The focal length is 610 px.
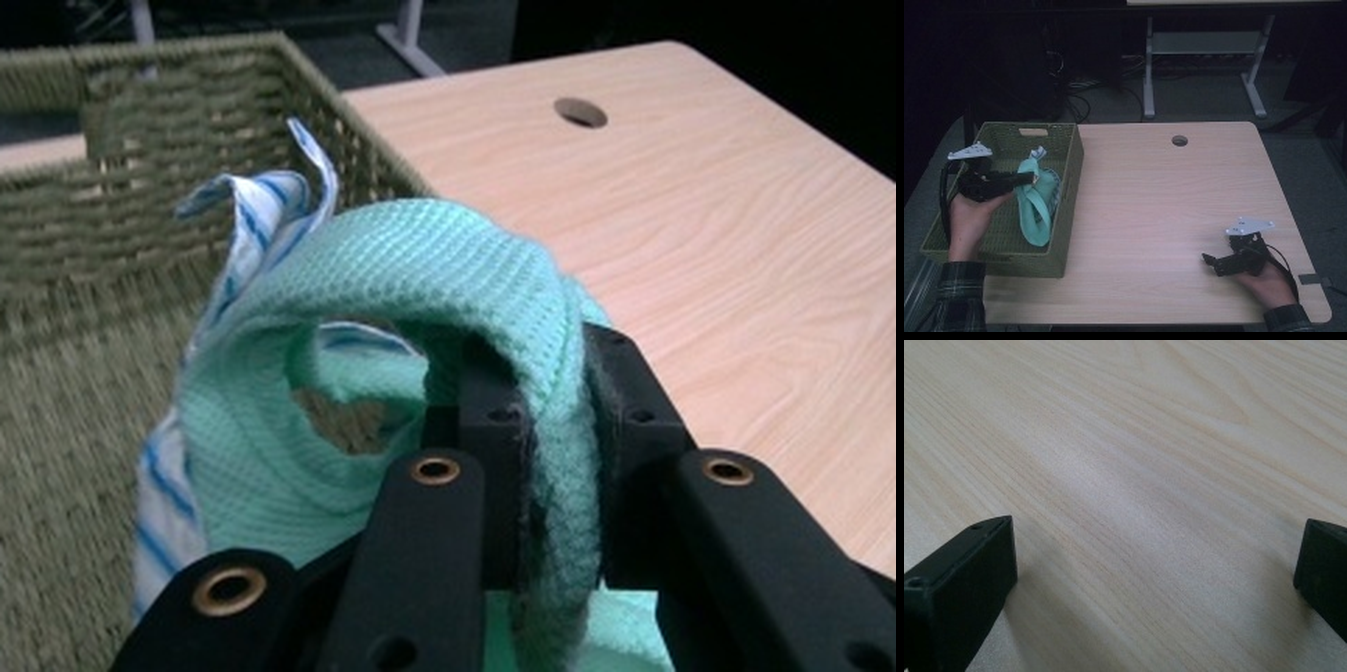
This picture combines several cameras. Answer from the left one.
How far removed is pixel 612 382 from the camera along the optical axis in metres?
0.086

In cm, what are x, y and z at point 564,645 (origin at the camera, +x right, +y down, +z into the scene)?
(1.7, 4.6, 8.8)

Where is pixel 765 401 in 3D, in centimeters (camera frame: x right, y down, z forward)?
(18.9, 3.9, 34.7)

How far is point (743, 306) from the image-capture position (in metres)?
0.399

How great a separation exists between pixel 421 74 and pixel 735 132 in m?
1.471

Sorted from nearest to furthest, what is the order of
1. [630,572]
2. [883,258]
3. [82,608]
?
1. [630,572]
2. [82,608]
3. [883,258]

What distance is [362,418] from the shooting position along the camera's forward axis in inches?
11.34

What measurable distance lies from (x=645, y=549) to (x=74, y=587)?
0.736 feet

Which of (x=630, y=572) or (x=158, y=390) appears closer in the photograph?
(x=630, y=572)

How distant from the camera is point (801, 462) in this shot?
0.323 m

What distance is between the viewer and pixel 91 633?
0.710 ft

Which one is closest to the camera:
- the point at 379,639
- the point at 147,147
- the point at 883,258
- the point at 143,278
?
the point at 379,639

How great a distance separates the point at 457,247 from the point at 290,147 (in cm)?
23.7

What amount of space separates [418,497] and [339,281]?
4.3 centimetres

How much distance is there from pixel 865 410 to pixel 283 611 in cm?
40.9

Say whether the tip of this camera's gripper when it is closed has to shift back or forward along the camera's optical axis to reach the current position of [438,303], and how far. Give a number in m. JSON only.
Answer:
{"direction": "back", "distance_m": 0.020}

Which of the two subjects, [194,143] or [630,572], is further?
[194,143]

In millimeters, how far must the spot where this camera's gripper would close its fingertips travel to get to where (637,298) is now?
292

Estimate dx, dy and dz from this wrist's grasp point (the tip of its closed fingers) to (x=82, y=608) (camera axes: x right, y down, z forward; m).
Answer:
(-0.145, 0.088, 0.108)

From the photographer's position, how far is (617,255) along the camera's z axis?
408 mm

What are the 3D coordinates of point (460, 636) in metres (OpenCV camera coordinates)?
(0.001, 0.024, 0.048)

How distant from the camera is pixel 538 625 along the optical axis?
8.8 cm

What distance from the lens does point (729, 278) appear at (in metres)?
0.416

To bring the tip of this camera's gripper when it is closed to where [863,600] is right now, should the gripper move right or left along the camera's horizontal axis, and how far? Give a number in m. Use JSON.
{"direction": "right", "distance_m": 0.017}

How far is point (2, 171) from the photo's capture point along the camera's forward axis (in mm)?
260

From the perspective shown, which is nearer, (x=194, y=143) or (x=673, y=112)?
(x=194, y=143)

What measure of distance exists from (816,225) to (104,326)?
1.675ft
